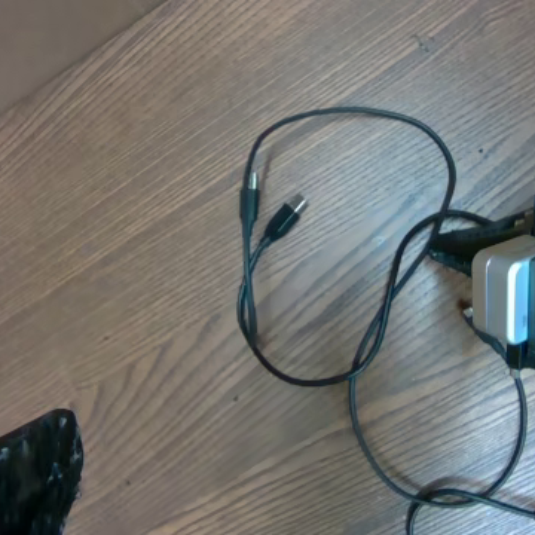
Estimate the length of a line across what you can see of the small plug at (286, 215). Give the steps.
Physical span ≈ 4.1 cm
Endpoints: (268, 238), (302, 198)
Span in pixels = √((302 − 268)² + (238 − 198)²) = 52 px
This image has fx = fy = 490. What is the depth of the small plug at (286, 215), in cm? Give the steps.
Distance = focal length × physical span / span in pixels = 490 × 4.1 / 52 = 38.6 cm
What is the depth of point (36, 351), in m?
0.408
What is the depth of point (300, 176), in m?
0.383
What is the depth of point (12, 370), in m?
0.410
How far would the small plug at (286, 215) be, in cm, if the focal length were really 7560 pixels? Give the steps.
Distance = focal length × physical span / span in pixels = 7560 × 4.1 / 52 = 596.1 cm
